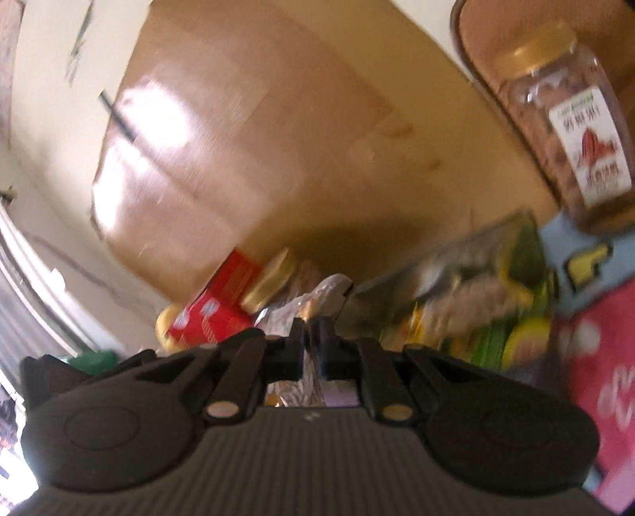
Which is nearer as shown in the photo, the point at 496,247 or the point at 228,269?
the point at 496,247

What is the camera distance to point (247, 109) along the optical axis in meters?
0.337

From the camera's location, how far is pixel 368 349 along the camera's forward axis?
0.088 meters

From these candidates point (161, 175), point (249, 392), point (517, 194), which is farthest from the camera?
point (161, 175)

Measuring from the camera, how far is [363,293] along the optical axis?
300 mm

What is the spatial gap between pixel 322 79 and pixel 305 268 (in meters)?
0.227

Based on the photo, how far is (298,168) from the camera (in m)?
0.373

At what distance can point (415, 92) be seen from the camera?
27.2 centimetres

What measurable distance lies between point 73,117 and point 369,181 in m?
0.615

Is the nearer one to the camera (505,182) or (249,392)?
(249,392)

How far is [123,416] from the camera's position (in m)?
0.046

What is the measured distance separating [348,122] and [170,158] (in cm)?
28.5

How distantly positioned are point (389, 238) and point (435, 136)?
15.4 centimetres

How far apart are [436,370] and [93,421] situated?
84 mm

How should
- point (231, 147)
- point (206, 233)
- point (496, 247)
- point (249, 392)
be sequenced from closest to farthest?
1. point (249, 392)
2. point (496, 247)
3. point (231, 147)
4. point (206, 233)

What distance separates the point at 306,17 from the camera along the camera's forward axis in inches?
9.66

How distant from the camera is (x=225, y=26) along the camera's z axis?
26.8 cm

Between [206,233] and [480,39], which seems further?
[206,233]

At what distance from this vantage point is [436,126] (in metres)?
0.288

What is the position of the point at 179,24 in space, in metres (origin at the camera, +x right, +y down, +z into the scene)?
(-0.172, -0.302, 0.273)

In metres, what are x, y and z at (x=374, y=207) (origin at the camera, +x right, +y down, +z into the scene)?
(0.084, -0.061, 0.377)

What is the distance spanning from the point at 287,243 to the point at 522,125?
369mm

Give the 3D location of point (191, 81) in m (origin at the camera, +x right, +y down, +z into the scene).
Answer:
(-0.161, -0.233, 0.327)
